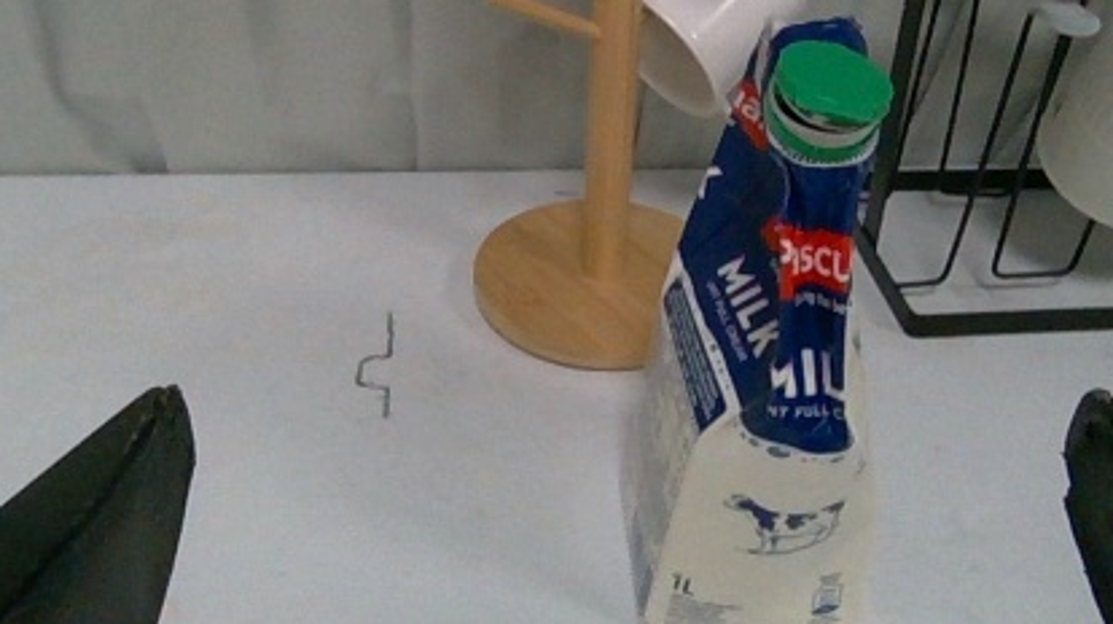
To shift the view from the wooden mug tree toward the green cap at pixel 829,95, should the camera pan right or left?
right

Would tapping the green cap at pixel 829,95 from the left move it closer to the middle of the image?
no

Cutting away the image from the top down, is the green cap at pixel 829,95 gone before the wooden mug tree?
yes

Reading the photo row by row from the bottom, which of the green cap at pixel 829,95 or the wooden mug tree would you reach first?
the wooden mug tree

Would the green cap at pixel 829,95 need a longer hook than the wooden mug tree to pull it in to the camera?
no

